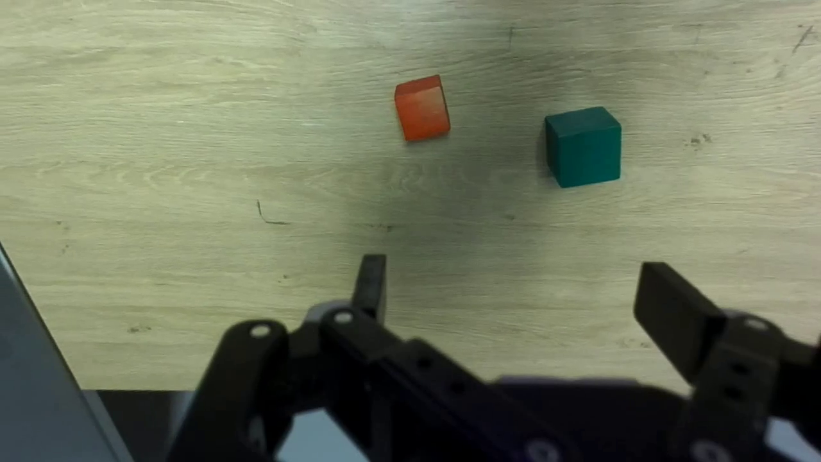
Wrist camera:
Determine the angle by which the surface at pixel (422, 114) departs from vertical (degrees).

89°

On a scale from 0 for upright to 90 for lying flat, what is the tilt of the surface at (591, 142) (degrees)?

84°

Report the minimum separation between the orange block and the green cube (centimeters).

8.0 centimeters

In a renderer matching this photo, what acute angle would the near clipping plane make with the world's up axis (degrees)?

58°

